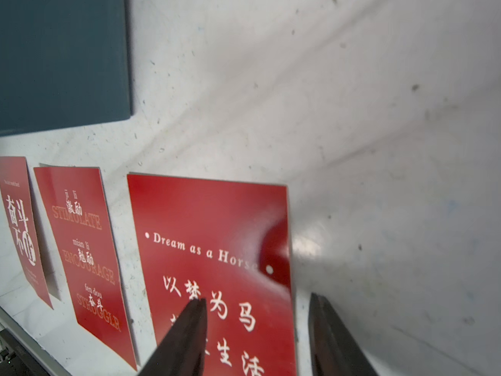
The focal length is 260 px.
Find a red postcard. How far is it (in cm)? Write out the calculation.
Pixel: (71, 187)
Endpoints: (65, 167), (113, 349)
Span in pixels = sqrt((113 - 65)**2 + (349 - 167)**2) = 188 px
Actual span ~ 13.7 cm
Depth = focal length * actual span / span in pixels = 260 * 13.7 / 188 = 18.9 cm
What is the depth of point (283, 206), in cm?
9.5
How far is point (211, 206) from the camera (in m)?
0.114
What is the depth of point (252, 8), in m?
0.086
